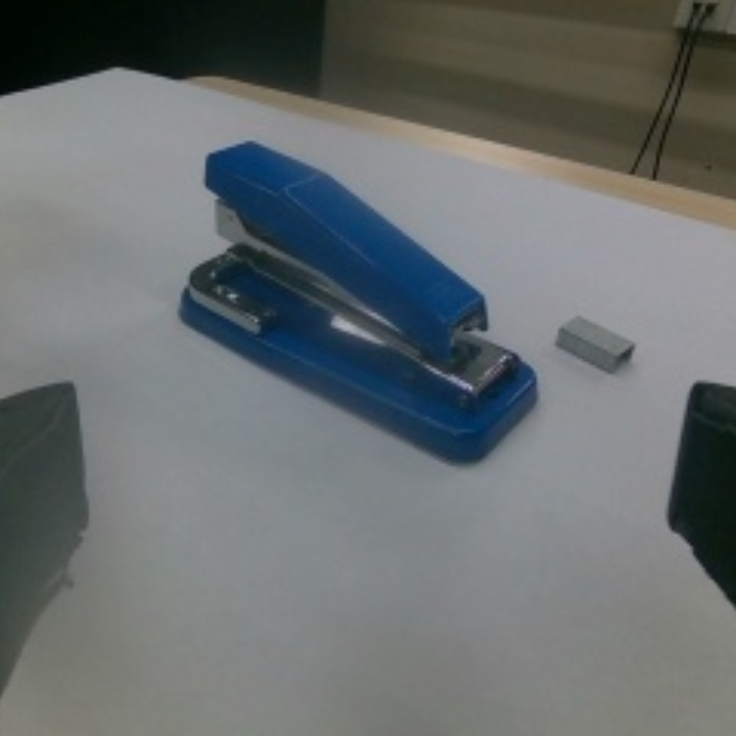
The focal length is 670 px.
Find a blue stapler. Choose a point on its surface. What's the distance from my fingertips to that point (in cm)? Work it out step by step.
Where the fingertips would meet: at (367, 405), depth ≈ 11.2 cm
Blue stapler: at (326, 299), depth ≈ 22.6 cm
Forward = object depth - fingertip depth = 22.6 - 11.2 = 11.4 cm
Right of the fingertips ≈ -0.5 cm
Down from the fingertips ≈ -2.9 cm
Distance = √(forward² + right² + down²) = √(11.4² + (-0.5)² + (-2.9)²) = 11.8 cm
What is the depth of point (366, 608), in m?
0.160
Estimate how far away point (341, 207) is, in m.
0.219
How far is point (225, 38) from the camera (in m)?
1.094
